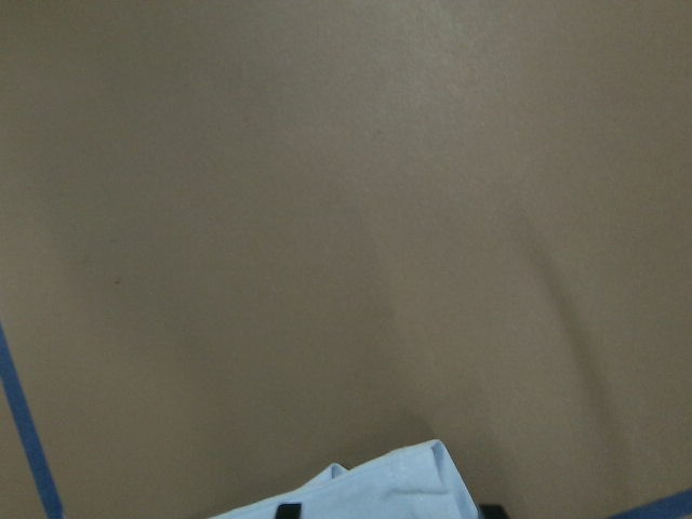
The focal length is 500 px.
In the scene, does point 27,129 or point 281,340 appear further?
point 27,129

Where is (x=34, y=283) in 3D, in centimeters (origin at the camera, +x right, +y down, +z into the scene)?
(-16.1, 1.3, 25.7)

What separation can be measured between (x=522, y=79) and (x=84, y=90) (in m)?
0.220

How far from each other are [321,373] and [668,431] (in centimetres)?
15.1

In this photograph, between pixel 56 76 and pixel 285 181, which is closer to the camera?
pixel 285 181

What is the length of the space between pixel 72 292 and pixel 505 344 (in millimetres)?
213

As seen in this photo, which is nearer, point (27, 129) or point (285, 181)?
point (285, 181)

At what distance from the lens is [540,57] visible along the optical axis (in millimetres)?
229

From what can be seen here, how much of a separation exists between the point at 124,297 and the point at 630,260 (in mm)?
238

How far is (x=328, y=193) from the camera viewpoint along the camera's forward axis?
0.239 m

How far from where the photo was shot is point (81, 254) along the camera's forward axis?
0.255 m

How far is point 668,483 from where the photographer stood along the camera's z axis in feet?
0.688

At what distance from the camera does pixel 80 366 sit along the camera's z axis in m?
0.251

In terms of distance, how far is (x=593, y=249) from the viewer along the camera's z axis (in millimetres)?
221

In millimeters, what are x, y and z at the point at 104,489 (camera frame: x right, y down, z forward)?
(-119, 113, 244)

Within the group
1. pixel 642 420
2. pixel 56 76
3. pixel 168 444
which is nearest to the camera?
pixel 642 420

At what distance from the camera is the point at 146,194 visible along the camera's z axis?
0.252 meters

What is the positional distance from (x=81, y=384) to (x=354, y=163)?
0.174m

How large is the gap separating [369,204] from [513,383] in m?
0.103

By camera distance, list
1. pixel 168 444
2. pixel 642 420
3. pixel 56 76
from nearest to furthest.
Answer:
pixel 642 420 → pixel 168 444 → pixel 56 76

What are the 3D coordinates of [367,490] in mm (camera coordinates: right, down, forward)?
(8, 98, 210)

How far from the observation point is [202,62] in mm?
253

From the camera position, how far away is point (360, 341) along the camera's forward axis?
232 mm
